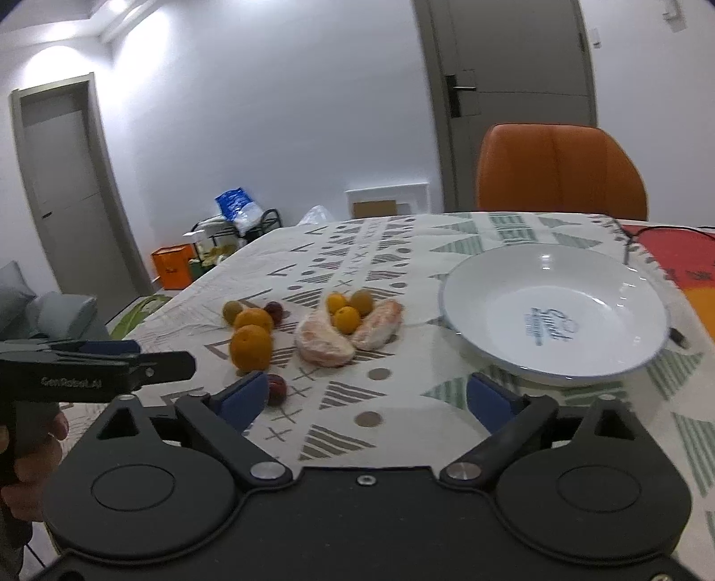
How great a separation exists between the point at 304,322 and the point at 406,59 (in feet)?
5.400

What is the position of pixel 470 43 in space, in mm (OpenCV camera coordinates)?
(517, -1254, 1253)

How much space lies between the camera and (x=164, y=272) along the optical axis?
233.9cm

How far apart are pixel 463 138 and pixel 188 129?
1774 mm

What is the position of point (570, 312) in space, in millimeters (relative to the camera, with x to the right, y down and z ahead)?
(191, 16, 271)

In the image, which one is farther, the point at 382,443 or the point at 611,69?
the point at 611,69

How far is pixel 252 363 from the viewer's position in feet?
0.897

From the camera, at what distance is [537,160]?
70.2 cm

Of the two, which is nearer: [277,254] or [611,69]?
[277,254]

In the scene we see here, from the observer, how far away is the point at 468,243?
0.442 metres

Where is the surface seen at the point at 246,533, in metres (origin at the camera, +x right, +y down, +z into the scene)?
(-0.019, 0.037, 0.039)

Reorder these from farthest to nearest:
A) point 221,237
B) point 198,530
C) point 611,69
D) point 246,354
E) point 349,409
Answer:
point 221,237 → point 611,69 → point 246,354 → point 349,409 → point 198,530

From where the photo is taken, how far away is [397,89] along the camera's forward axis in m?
1.480

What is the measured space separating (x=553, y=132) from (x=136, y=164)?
280.7 cm

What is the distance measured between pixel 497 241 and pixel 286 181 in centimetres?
171.5

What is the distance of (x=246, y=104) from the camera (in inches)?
66.44

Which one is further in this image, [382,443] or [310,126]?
[310,126]

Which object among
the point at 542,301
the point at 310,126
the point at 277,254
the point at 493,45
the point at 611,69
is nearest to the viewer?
the point at 542,301

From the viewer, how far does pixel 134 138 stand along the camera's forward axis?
6.412 ft

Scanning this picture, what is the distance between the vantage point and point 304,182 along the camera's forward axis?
1871 millimetres

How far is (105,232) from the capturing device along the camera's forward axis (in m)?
2.064

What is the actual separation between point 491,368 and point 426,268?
0.184 m

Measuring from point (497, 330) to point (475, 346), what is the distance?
2.77 inches
